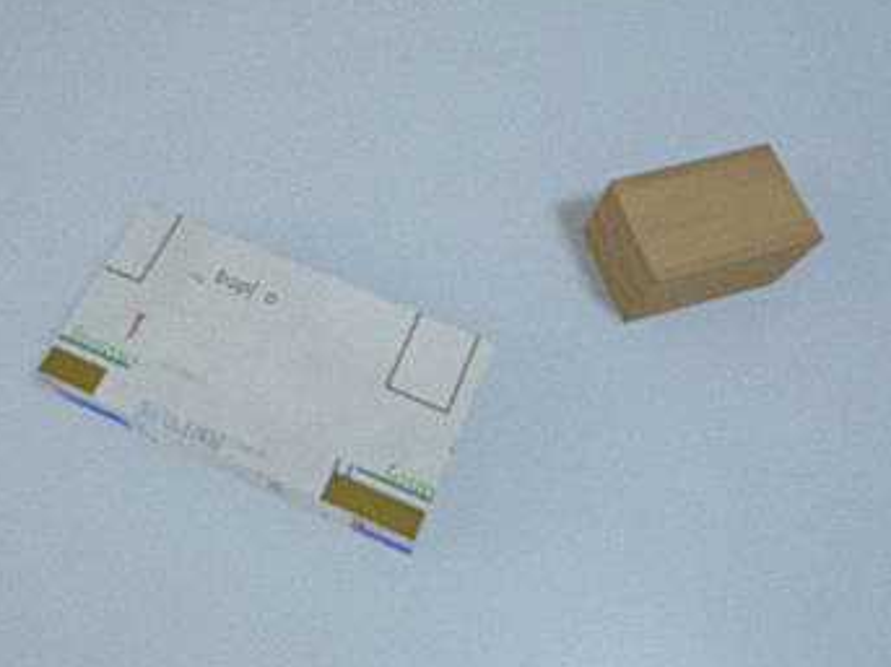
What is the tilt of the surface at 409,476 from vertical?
Approximately 90 deg.

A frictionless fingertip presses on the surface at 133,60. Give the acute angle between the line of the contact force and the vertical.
Approximately 0 deg.

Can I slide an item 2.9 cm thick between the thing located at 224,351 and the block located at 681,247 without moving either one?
Yep.

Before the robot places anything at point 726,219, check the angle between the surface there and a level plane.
Approximately 0 deg.

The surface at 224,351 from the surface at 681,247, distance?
Approximately 15.0 cm.

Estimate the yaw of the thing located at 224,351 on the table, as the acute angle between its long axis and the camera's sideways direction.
Approximately 22 deg.

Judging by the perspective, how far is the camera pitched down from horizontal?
Approximately 67 deg.

